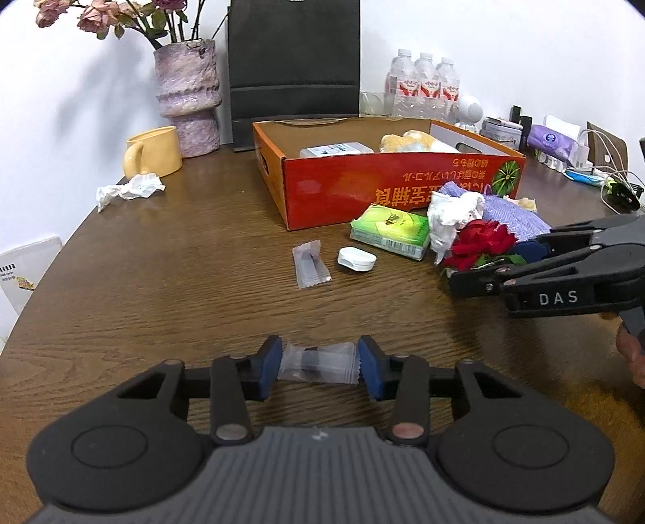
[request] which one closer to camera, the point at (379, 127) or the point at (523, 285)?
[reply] the point at (523, 285)
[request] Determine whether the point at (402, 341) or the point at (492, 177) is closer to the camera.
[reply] the point at (402, 341)
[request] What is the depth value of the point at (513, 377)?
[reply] roughly 0.151 m
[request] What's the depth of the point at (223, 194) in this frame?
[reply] roughly 0.369 m
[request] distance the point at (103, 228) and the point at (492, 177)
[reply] roughly 0.496 m
